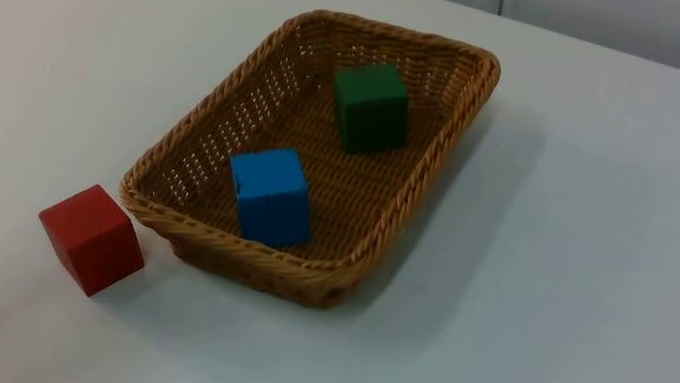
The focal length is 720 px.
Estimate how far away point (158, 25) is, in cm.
77.3
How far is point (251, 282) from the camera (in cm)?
50.5
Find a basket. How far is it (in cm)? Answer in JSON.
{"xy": [275, 103], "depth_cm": 62.6}
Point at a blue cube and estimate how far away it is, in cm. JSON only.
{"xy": [270, 179], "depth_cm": 50.0}
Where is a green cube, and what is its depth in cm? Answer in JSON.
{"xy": [371, 93], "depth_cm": 56.2}
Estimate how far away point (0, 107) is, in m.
0.684
